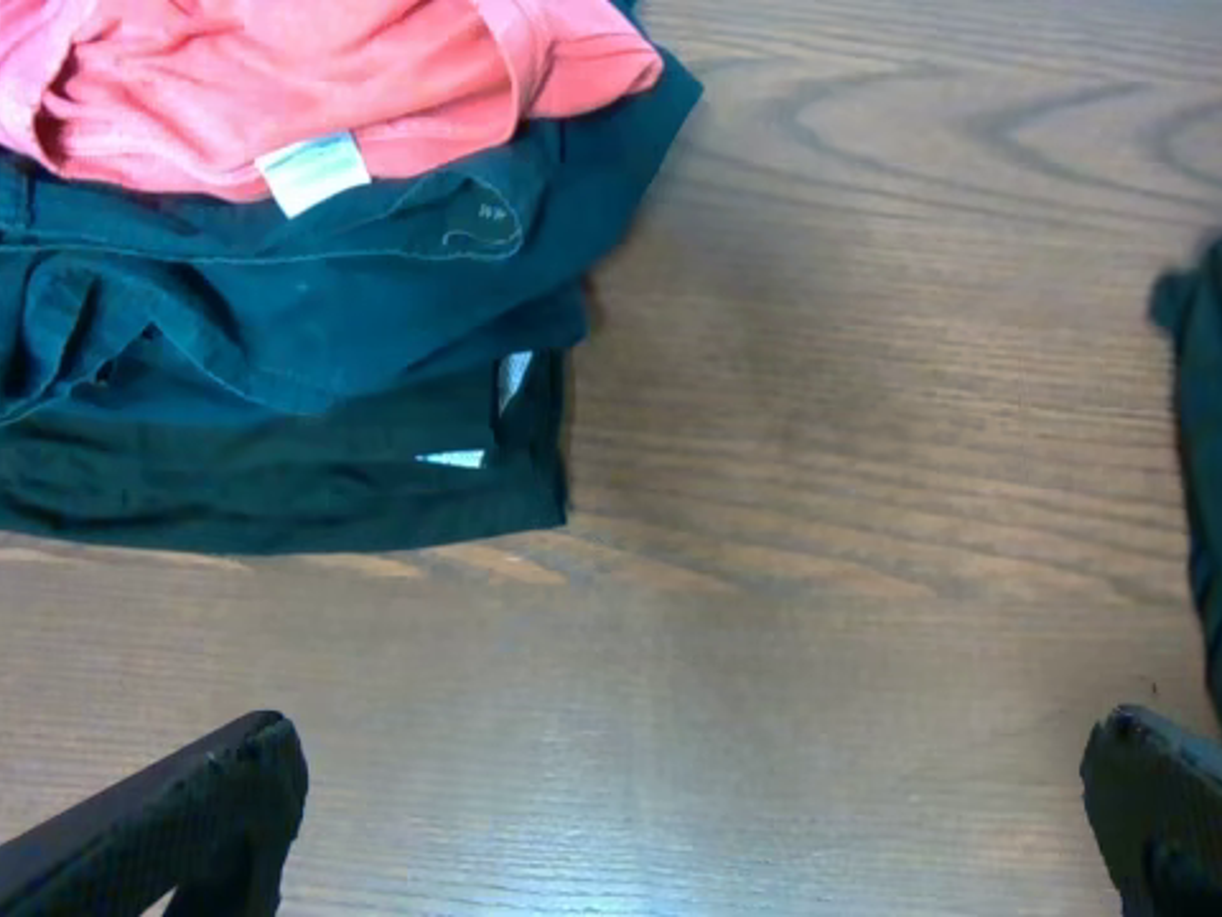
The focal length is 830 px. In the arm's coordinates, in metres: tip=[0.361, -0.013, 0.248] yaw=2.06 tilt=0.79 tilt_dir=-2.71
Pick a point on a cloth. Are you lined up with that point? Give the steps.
Cloth: pixel (136, 90)
Spot straight below the gripper: (656, 744)
Offset right in the image ≈ -0.189 m
Offset up in the image ≈ 0.212 m
Image right, in the arm's axes = (cos(yaw), sin(yaw)) = (cos(2.06), sin(2.06)) = (-0.470, 0.883)
Image up, in the arm's axes = (-sin(yaw), cos(yaw)) = (-0.883, -0.470)
Move = offset right * image right + offset up * image up = -0.189 * (-0.470, 0.883) + 0.212 * (-0.883, -0.470) = (-0.098, -0.267) m
Goal = tip + move = (0.361, -0.013) + (-0.098, -0.267) = (0.263, -0.280) m
Length of the move = sqrt((-0.098)^2 + (-0.267)^2) = 0.284 m
Lined up (within 0.02 m)? 0.284 >= 0.02, so no
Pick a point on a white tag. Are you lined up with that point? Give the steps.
White tag: pixel (311, 169)
Spot straight below the gripper: (656, 744)
Offset right in the image ≈ -0.127 m
Offset up in the image ≈ 0.187 m
Image right, in the arm's axes = (cos(yaw), sin(yaw)) = (cos(2.06), sin(2.06)) = (-0.470, 0.883)
Image up, in the arm's axes = (-sin(yaw), cos(yaw)) = (-0.883, -0.470)
Move = offset right * image right + offset up * image up = -0.127 * (-0.470, 0.883) + 0.187 * (-0.883, -0.470) = (-0.105, -0.200) m
Goal = tip + move = (0.361, -0.013) + (-0.105, -0.200) = (0.256, -0.213) m
Length of the move = sqrt((-0.105)^2 + (-0.200)^2) = 0.226 m
Lined up (within 0.02 m)? 0.226 >= 0.02, so no
